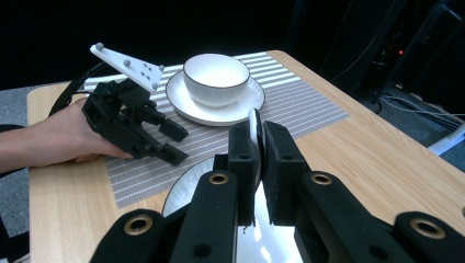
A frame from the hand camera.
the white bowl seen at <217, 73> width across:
10.7 cm.
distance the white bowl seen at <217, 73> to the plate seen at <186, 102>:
7.9 cm.
